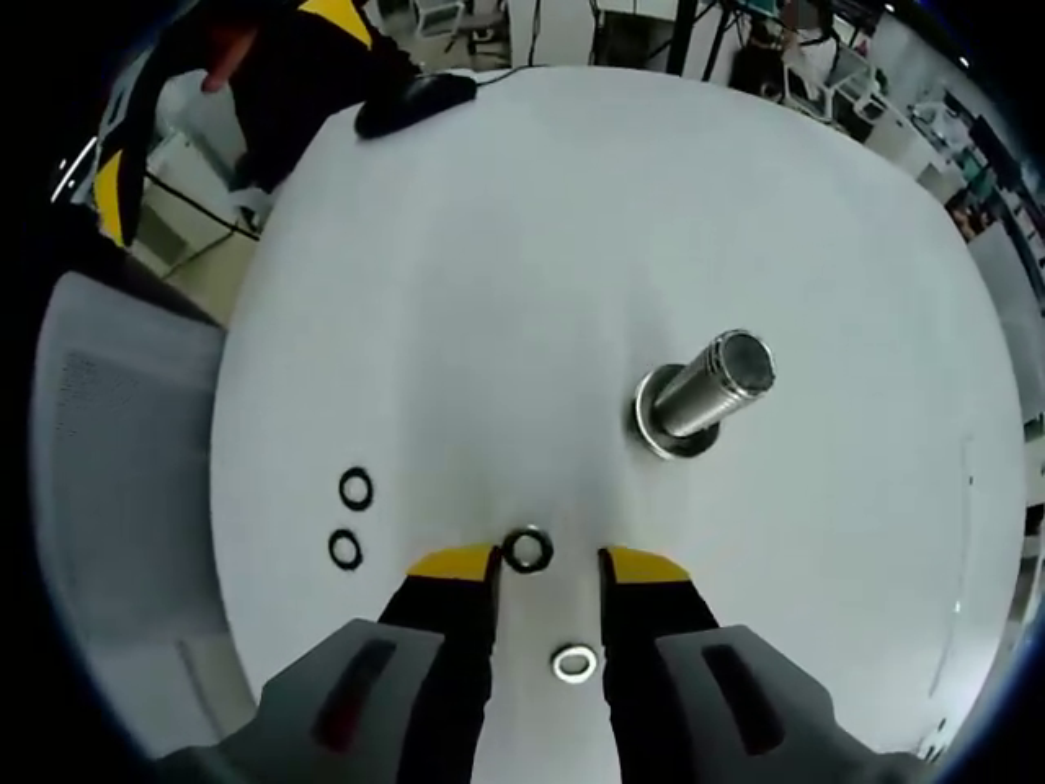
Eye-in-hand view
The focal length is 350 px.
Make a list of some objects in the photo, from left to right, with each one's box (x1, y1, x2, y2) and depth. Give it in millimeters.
1. silver metal ring: [550, 644, 598, 684]; 109 mm
2. silver metal ring: [630, 364, 720, 461]; 117 mm
3. metal bolt: [634, 330, 776, 459]; 101 mm

